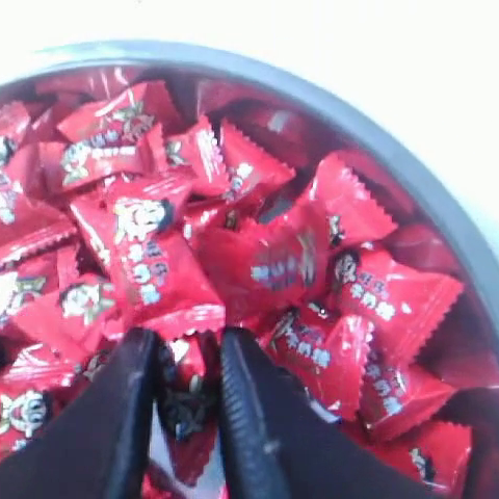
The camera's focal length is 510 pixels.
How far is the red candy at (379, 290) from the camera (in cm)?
14.0
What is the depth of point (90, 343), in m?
0.144
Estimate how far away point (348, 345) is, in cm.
14.1
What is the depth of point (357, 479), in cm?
6.0
